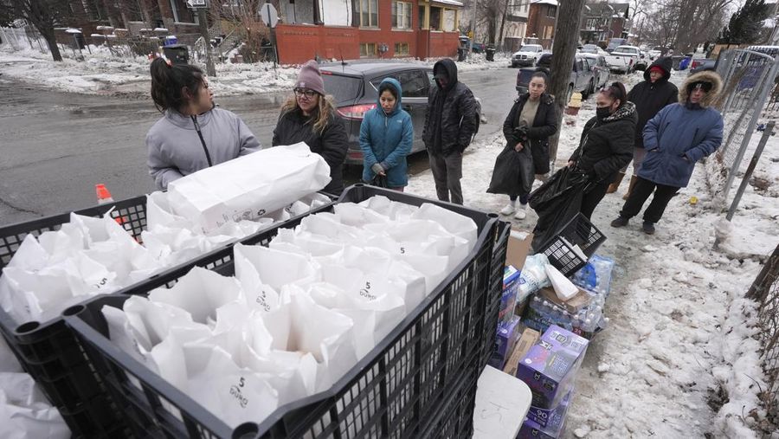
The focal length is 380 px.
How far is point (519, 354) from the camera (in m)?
2.50
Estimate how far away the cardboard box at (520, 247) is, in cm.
302.1
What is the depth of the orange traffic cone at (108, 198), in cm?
256.1
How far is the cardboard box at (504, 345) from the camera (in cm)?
234.6
